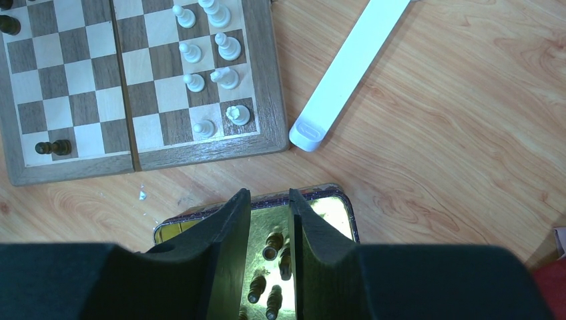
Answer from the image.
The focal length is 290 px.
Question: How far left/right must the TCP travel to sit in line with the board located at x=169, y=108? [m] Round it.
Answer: Left: 0.10 meters.

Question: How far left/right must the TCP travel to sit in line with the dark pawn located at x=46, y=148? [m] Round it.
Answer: Left: 0.21 meters.

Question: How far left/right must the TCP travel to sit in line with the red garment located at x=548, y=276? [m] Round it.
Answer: Right: 0.23 meters.

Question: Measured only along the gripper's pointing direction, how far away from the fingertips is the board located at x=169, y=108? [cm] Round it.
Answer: About 13 centimeters.

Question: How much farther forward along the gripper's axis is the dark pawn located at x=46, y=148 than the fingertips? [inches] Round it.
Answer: About 4 inches.

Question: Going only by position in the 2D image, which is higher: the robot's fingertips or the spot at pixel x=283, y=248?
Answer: The robot's fingertips.

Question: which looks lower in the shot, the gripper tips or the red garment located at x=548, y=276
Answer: The red garment located at x=548, y=276.

